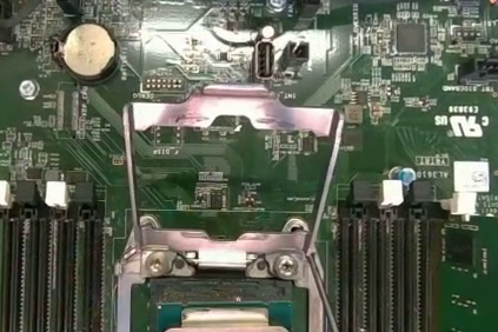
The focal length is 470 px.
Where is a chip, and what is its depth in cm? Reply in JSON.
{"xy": [409, 33], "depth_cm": 17.8}
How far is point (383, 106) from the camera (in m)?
0.18
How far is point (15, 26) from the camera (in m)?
0.18
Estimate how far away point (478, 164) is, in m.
0.17
